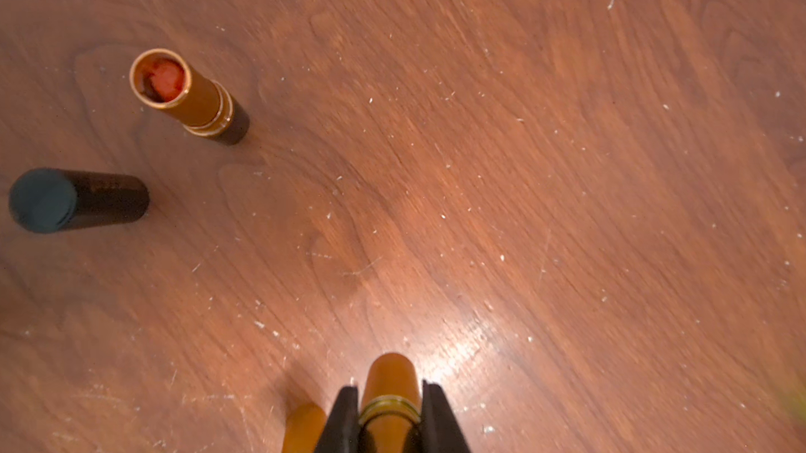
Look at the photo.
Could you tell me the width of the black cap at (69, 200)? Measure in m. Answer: 0.019 m.
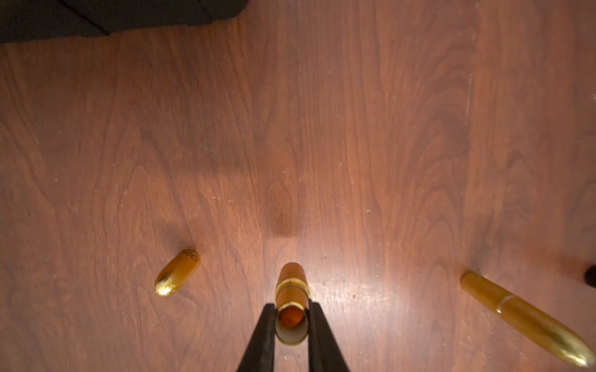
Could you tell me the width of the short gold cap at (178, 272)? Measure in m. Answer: 0.018 m.
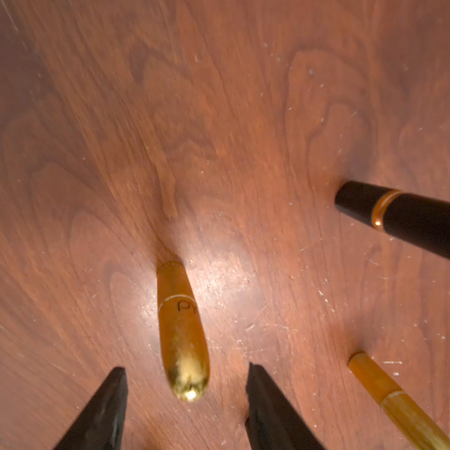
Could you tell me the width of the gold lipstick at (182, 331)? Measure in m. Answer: 0.018 m.
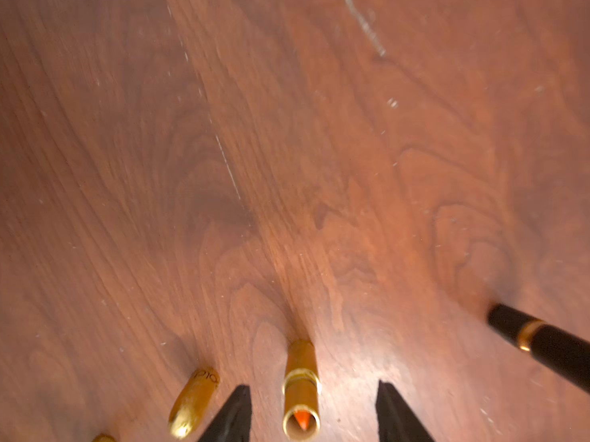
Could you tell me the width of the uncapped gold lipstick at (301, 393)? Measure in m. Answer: 0.018 m.
